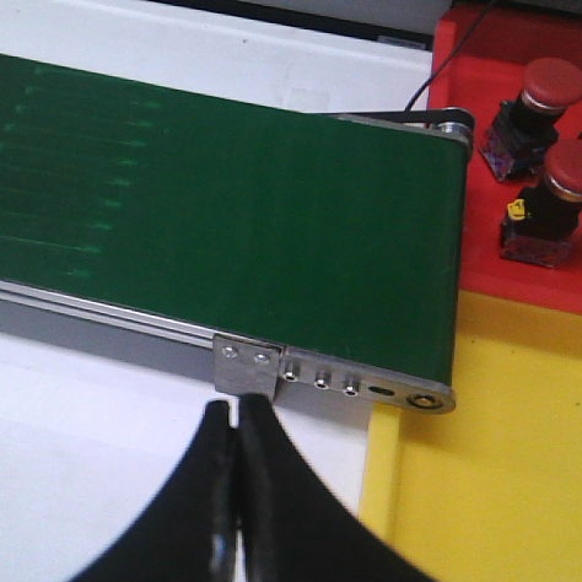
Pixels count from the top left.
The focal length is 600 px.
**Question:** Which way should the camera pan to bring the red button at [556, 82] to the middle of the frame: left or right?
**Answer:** Right.

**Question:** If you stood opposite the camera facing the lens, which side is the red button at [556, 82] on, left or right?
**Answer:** Left.

